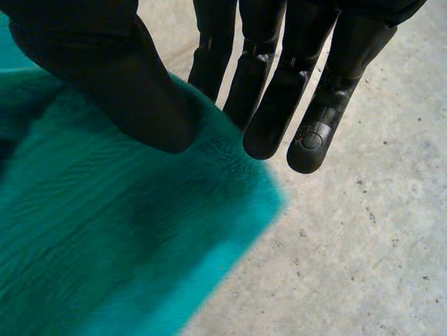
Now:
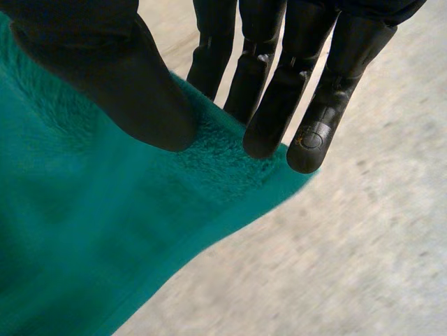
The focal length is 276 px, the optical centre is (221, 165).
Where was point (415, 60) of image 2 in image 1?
[411, 79]
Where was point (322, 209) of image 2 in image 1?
[322, 230]
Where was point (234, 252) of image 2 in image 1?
[230, 277]
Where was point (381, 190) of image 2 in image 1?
[381, 210]
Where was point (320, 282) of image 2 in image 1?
[321, 309]
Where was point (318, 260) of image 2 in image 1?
[319, 285]
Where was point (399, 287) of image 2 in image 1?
[402, 313]
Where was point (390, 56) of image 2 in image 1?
[387, 74]
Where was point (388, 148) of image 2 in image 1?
[387, 167]
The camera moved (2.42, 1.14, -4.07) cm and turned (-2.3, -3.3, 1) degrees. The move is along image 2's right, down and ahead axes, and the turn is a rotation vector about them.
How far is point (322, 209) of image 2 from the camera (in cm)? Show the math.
In image 1: (322, 230)
Lens distortion: small
With the camera's turn undone = (322, 230) rotated by (2.3, 3.3, -1) degrees = (341, 218)
Disparity in x = 341 − 322 = 19 px
Pixels from centre = 341 − 221 = 120 px
Depth = (focal length × move right − pixels from centre × move ahead) ÷ disparity = (276 × 2.42 − 120 × (-4.07)) ÷ 19 = (667.92 − (-488.4)) ÷ 19 = 1156.32 ÷ 19 = 60.9 cm
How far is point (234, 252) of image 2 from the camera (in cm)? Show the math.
In image 1: (230, 277)
Lens distortion: small
With the camera's turn undone = (230, 277) rotated by (2.3, 3.3, -1) degrees = (248, 264)
Disparity in x = 248 − 234 = 14 px
Pixels from centre = 248 − 221 = 27 px
Depth = (focal length × move right − pixels from centre × move ahead) ÷ disparity = (276 × 2.42 − 27 × (-4.07)) ÷ 14 = (667.92 − (-109.89)) ÷ 14 = 777.81 ÷ 14 = 55.6 cm
